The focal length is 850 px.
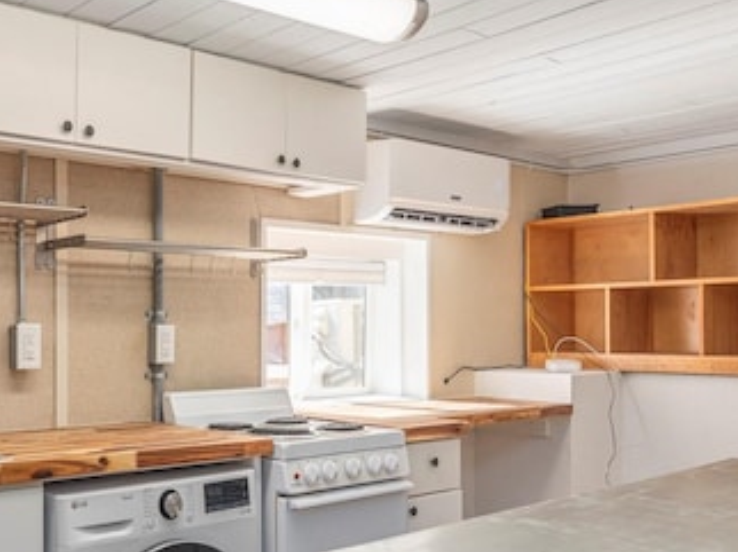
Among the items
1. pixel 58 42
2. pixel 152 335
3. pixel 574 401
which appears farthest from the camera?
pixel 574 401

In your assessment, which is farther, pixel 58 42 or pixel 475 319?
pixel 475 319

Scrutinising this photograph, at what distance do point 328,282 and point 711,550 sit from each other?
2.56m

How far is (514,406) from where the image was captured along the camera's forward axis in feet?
11.9

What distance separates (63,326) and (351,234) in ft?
4.95

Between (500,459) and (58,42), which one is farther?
(500,459)

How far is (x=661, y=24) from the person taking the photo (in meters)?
2.77

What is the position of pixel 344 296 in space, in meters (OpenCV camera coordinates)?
(-0.12, 0.10, 3.99)

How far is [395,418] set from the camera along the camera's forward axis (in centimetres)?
317

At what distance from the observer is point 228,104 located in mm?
2770

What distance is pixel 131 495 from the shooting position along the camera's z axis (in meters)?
2.05

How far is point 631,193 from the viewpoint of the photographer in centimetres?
463

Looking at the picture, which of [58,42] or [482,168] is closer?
[58,42]

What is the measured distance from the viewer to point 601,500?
5.64 ft

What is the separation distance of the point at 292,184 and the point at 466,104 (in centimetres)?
86

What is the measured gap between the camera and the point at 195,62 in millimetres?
2679

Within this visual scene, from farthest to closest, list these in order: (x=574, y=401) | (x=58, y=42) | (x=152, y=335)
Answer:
(x=574, y=401)
(x=152, y=335)
(x=58, y=42)

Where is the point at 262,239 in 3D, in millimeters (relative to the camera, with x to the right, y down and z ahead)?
(-418, -140, 3298)

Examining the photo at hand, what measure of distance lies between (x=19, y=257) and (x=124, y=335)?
459 mm

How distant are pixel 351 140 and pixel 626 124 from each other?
1.50 meters

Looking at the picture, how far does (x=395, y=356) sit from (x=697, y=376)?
129cm

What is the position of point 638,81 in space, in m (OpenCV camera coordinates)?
(0.96, -0.70, 3.38)

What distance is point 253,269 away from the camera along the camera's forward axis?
3262mm
